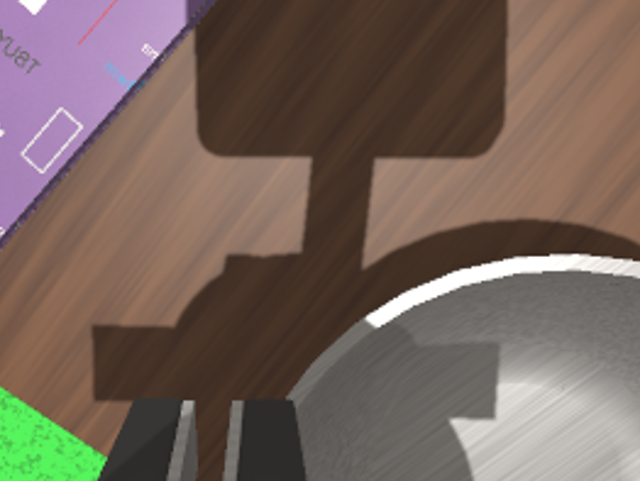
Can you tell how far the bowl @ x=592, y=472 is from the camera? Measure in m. 0.195 m.
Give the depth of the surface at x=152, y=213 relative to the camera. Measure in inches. 7.5 in.
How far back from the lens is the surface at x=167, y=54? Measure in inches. 7.1 in.
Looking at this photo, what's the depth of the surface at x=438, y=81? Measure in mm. 182 mm.
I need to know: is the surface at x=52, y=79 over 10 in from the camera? No.
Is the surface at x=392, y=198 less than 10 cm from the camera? No.
